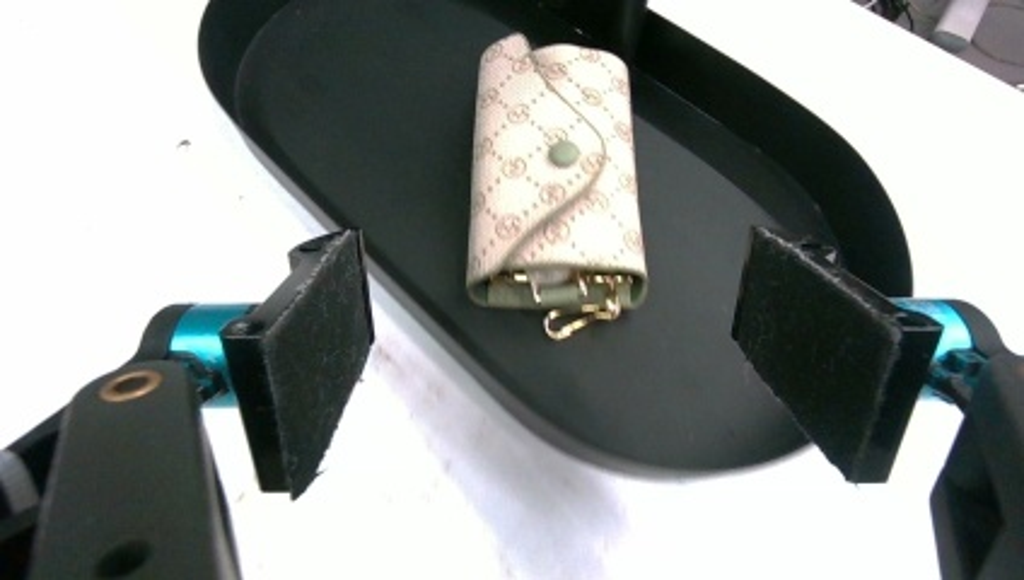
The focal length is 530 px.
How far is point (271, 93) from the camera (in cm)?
23.5
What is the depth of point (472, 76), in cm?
23.9
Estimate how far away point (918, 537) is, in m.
0.157
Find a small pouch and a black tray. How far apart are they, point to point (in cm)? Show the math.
Small pouch: pixel (556, 238), depth ≈ 16.8 cm
Black tray: pixel (344, 76), depth ≈ 23.9 cm
Offset across the image ≈ 12.2 cm
Depth offset = 23.9 − 16.8 = 7.1 cm
Straight-line distance = √(offset across the image² + depth offset²) = √(12.2² + 7.1²) = 14.1 cm
